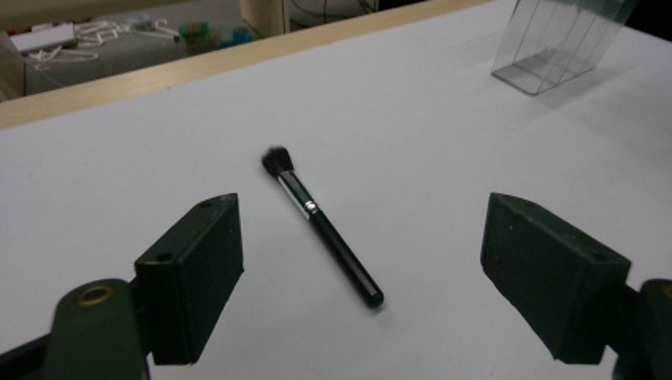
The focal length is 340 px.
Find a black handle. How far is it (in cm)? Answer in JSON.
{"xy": [370, 290], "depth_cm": 19.8}
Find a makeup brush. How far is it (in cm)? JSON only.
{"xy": [276, 160], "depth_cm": 27.3}
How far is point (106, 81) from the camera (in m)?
0.391
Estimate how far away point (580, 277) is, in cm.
6.7
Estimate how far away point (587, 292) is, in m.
0.066
